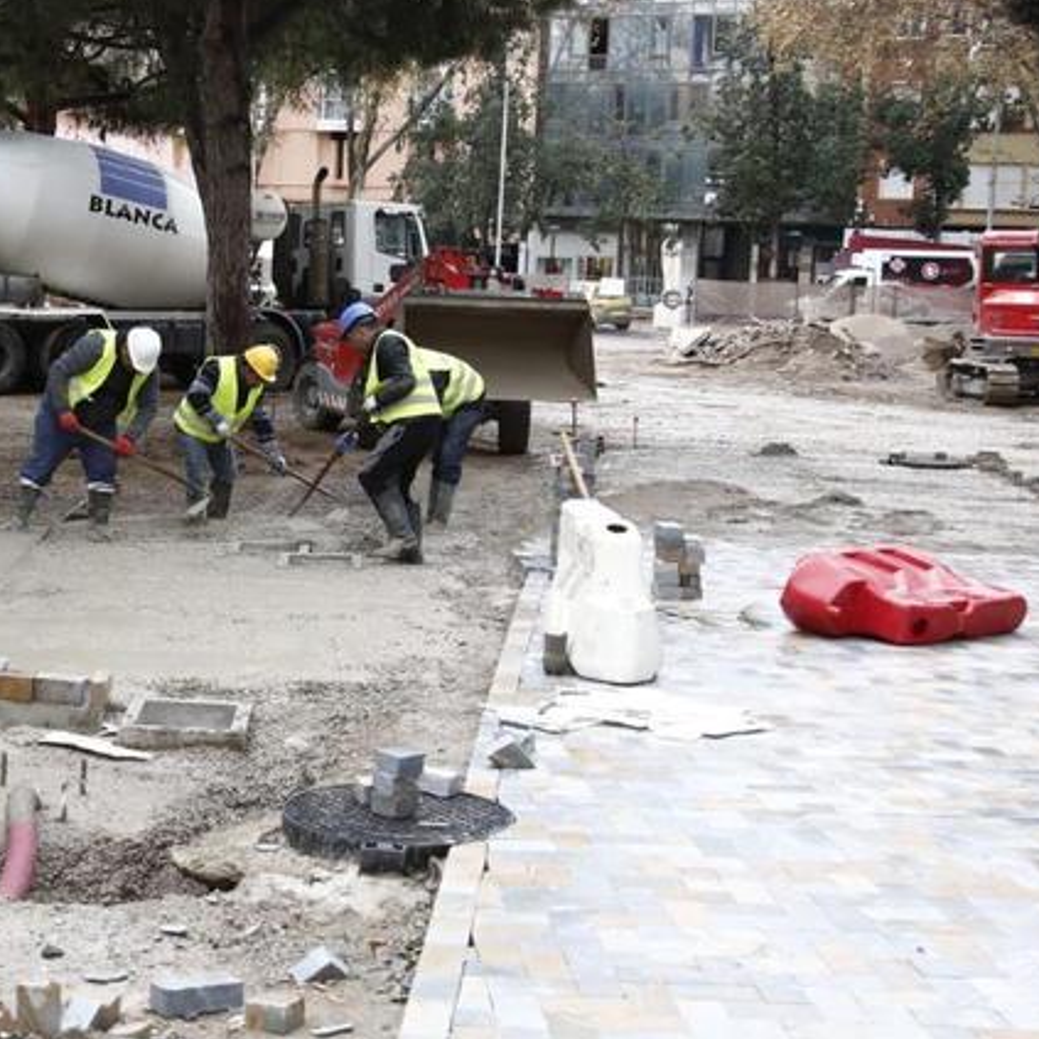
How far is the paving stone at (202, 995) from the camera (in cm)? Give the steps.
Endpoints: (147, 1000), (244, 996)
Real size: about 23.6 cm
Size in the image = sqrt((244 - 147)^2 + (1000 - 996)^2) = 97 px
Focal length: about 1960 px
Distance = focal length * real size / size in the image = 1960 * 23.6 / 97 = 476.9 cm
